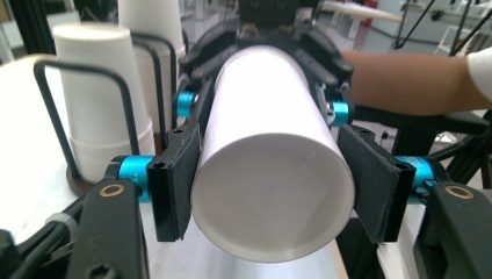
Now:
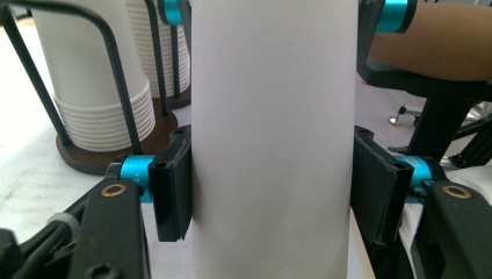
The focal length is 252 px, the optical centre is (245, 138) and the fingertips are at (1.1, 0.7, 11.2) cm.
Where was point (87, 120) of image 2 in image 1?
[97, 156]
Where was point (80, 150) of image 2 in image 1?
[88, 184]
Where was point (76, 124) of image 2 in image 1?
[86, 160]
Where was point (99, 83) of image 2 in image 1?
[111, 124]
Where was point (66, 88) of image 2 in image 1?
[81, 129]
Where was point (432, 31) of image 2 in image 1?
[386, 78]
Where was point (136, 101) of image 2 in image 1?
[142, 138]
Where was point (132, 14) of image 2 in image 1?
[142, 74]
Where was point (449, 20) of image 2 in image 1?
[402, 68]
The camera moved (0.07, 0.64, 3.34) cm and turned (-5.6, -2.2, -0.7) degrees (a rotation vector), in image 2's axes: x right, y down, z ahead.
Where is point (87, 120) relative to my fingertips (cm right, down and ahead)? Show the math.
In image 1: (97, 156)
Lens distortion: small
With the camera's turn undone = (97, 156) rotated by (5.6, 2.2, 0.7) degrees = (110, 130)
Shift in x = 110 - 87 = 23 px
Pixels from centre = 110 - 245 = -135 px
Depth = (focal length · move right - pixels from centre · move ahead) / shift = (252 · 0.07 - (-135) · 3.34) / 23 = (17.64 - (-450.9)) / 23 = 468.54 / 23 = 20.4 cm
Right of the camera = (x - centre x) · depth / focal length = (87 - 245) · 20.4 / 252 = -12.8 cm
Down from the camera = (y - centre y) · depth / focal length = (120 - 138) · 20.4 / 252 = -1.5 cm
Offset = (right, down, depth) - fingertips = (-12.8, -1.5, 20.4) - (1.1, 0.7, 11.2) = (-13.9, -2.2, 9.2) cm
Between the fingers? no
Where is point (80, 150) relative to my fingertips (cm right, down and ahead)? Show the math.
In image 1: (88, 184)
Lens distortion: small
With the camera's turn undone = (88, 184) rotated by (5.6, 2.2, 0.7) degrees = (103, 156)
Shift in x = 103 - 80 = 23 px
Pixels from centre = 103 - 245 = -142 px
Depth = (focal length · move right - pixels from centre · move ahead) / shift = (252 · 0.07 - (-142) · 3.34) / 23 = (17.64 - (-474.28)) / 23 = 491.92 / 23 = 21.4 cm
Right of the camera = (x - centre x) · depth / focal length = (80 - 245) · 21.4 / 252 = -14.0 cm
Down from the camera = (y - centre y) · depth / focal length = (150 - 138) · 21.4 / 252 = 1.0 cm
Offset = (right, down, depth) - fingertips = (-14.0, 1.0, 21.4) - (1.1, 0.7, 11.2) = (-15.1, 0.3, 10.2) cm
Between the fingers? no
